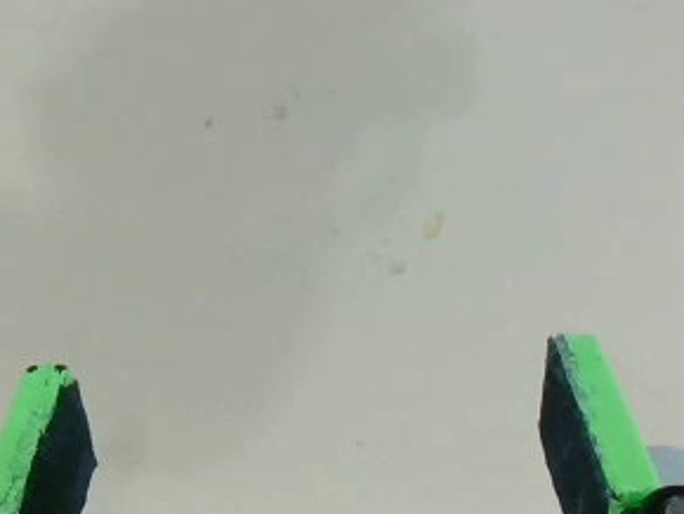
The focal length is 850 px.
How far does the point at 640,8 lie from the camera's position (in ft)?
1.035

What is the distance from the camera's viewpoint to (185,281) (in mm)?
330

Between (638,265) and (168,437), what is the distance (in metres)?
0.220

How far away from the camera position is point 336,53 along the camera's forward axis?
30.0cm

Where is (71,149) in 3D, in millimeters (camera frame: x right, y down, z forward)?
(-98, -38, 297)

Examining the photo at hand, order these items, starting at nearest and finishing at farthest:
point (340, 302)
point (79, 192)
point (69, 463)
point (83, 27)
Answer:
1. point (69, 463)
2. point (83, 27)
3. point (79, 192)
4. point (340, 302)

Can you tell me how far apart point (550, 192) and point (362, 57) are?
9.9 centimetres

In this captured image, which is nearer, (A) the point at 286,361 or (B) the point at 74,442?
(B) the point at 74,442

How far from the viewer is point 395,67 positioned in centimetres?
30.7

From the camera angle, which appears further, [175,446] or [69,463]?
[175,446]

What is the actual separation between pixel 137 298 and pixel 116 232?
30mm

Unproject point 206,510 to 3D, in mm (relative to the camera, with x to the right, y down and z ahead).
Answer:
(-62, 119, 385)

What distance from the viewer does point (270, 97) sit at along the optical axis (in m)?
0.303

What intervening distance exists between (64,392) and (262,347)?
21.9 centimetres

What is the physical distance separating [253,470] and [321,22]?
0.659 ft

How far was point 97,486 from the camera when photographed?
0.368m

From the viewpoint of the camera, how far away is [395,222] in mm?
336

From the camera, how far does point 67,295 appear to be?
323mm

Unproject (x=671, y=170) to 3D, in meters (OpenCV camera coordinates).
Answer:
(0.143, -0.035, 0.352)

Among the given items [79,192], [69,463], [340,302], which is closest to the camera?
[69,463]

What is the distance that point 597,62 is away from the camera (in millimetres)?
323

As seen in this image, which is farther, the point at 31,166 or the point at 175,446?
the point at 175,446

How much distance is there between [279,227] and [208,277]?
34 millimetres
